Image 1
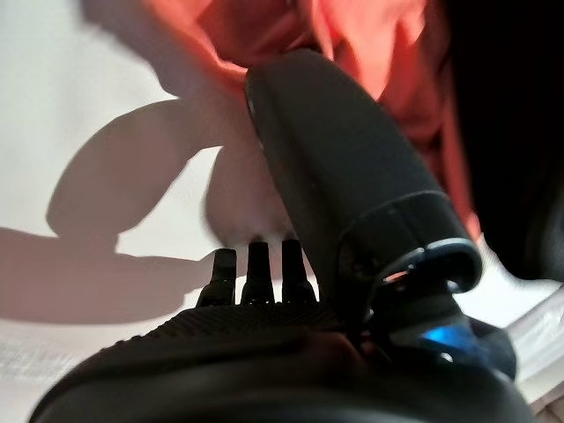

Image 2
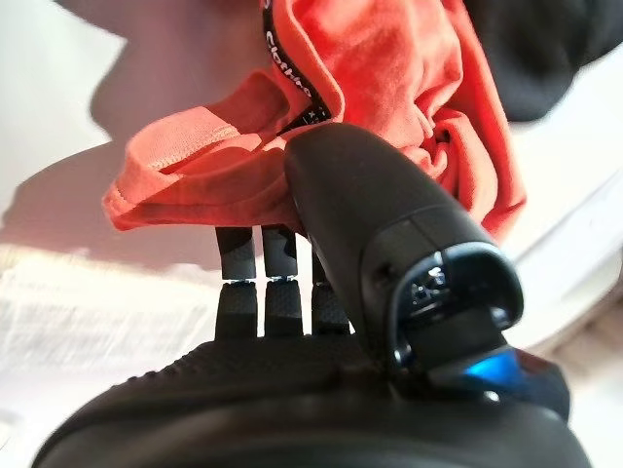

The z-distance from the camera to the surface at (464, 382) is 1.9 in.
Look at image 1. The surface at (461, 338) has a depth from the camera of 2.2 in.
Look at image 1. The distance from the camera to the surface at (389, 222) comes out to 2.3 in.
